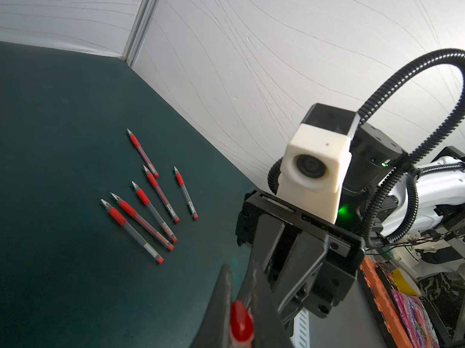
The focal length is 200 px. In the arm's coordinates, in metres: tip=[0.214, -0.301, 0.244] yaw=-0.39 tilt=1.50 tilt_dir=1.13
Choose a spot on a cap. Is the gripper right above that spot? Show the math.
Cap: at (242, 322)
Spot straight below the gripper: below the picture
Error right in the picture: about -0.004 m
Error up in the picture: about -0.021 m (as if seen from straight overhead; perspective puts the point's pixel above the landing spot)
Picture right, in the arm's axes = (cos(yaw), sin(yaw)) = (cos(-0.39), sin(-0.39)) = (0.925, -0.380)
Picture up, in the arm's axes = (-sin(yaw), cos(yaw)) = (0.380, 0.925)
Move = error right * picture right + error up * picture up = -0.004 * (0.925, -0.380) + (-0.021) * (0.380, 0.925) = (-0.012, -0.018) m
Target = tip + move = (0.214, -0.301) + (-0.012, -0.018) = (0.202, -0.319) m
Length of the move = sqrt((-0.012)^2 + (-0.018)^2) = 0.022 m
Lined up (within 0.02 m)? 0.022 >= 0.02, so no
